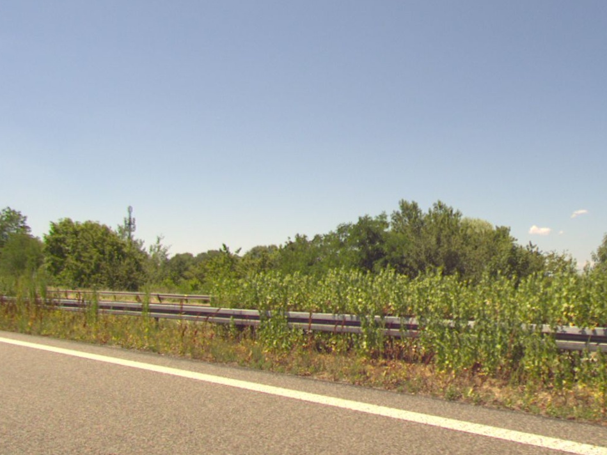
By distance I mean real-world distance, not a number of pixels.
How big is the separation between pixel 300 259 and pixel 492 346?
38.7 m

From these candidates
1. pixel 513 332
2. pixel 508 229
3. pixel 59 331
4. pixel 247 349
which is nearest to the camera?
pixel 513 332

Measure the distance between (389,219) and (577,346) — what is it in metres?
37.9

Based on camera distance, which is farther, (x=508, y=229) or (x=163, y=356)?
(x=508, y=229)

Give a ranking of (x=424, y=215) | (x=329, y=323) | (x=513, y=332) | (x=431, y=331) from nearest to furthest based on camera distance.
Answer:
(x=513, y=332) → (x=431, y=331) → (x=329, y=323) → (x=424, y=215)

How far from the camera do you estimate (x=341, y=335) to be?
11082 millimetres

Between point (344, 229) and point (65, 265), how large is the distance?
4540cm

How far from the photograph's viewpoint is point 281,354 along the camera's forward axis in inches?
442

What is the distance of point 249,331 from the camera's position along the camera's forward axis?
13228mm

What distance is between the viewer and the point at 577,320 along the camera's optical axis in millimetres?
7588

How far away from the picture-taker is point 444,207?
45.1m

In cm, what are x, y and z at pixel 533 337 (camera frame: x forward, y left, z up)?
(779, -294, -137)

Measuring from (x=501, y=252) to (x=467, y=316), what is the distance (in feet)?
97.4

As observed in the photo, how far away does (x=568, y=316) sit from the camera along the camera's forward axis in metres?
7.65

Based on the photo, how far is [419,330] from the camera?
9425 millimetres

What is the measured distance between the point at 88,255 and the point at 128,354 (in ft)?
228

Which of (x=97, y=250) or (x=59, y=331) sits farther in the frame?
(x=97, y=250)

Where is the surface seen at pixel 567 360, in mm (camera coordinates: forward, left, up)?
(6565, -2869, -1401)

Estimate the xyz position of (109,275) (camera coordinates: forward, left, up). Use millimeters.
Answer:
(75387, 21327, -5417)

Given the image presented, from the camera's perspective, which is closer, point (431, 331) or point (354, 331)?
point (431, 331)

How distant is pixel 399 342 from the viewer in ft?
32.9

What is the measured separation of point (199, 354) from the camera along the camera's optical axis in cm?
1166

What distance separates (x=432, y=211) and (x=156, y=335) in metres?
33.1
